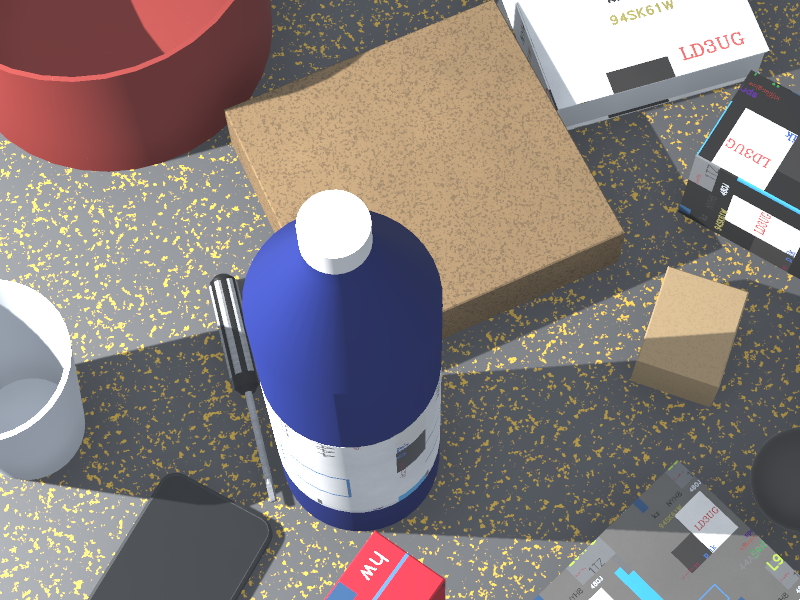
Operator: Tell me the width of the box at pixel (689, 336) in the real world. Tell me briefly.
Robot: The box at pixel (689, 336) is roughly 47mm across.
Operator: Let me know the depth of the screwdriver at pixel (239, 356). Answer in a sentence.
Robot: Looking through the camera, the screwdriver at pixel (239, 356) is about 983mm away.
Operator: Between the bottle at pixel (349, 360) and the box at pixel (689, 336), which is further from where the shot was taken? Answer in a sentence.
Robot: Of the box at pixel (689, 336) and the bottle at pixel (349, 360), the more distant from the viewpoint is the box.
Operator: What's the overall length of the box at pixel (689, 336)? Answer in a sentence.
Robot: In the real world, the longest dimension of the box at pixel (689, 336) is about 67mm.
